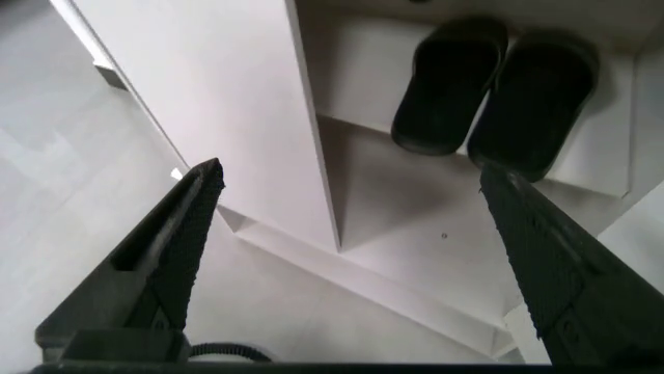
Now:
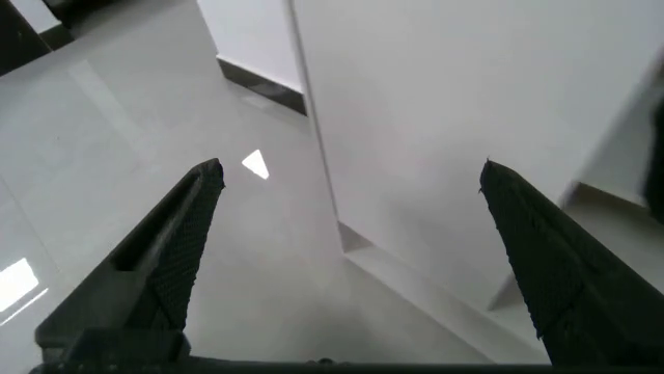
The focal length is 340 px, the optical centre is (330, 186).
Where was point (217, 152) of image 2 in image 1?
[106, 160]
